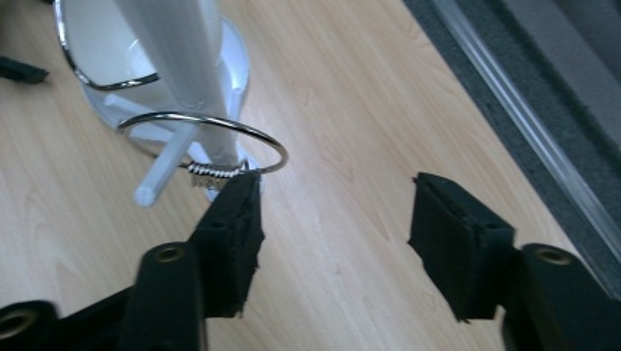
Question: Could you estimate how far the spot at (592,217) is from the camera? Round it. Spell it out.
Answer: One hundred ten centimetres

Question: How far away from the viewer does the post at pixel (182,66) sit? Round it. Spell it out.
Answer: Ten centimetres

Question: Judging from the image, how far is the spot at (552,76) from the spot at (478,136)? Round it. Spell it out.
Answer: One hundred seventeen centimetres

